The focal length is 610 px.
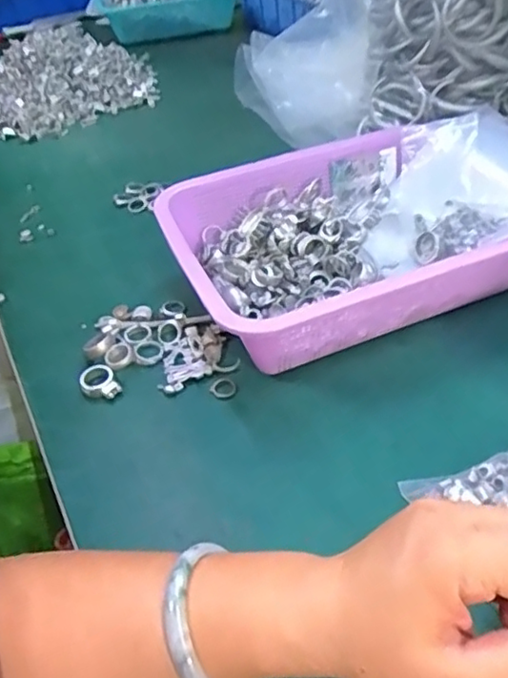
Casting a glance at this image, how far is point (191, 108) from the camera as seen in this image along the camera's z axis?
888 millimetres

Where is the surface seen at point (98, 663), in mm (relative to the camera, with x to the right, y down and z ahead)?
(-68, 143, 281)

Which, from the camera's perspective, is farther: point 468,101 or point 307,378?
point 468,101

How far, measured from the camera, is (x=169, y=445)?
0.442 metres

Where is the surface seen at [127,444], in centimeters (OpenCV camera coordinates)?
(-9.1, 7.6, 44.7)

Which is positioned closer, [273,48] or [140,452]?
[140,452]

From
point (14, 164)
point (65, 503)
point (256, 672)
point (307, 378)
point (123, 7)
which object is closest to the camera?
point (256, 672)

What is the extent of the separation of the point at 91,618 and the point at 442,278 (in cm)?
32.1

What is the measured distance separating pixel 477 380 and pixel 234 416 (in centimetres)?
18.8

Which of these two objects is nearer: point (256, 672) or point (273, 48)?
point (256, 672)

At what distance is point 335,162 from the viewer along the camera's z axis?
582 mm

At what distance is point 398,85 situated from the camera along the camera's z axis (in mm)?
630

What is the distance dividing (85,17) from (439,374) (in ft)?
3.538

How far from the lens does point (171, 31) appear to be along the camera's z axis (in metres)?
1.093

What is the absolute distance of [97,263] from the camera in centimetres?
61.2

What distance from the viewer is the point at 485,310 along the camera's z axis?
51.9 cm

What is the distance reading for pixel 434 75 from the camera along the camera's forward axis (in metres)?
0.605

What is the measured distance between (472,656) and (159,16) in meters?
1.116

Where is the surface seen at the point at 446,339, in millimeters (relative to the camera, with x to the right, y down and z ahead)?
(158, 0, 497)

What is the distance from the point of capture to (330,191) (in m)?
0.588

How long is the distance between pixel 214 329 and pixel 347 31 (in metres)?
0.467

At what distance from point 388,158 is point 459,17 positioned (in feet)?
0.480

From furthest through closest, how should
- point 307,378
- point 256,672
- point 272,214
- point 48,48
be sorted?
point 48,48
point 272,214
point 307,378
point 256,672
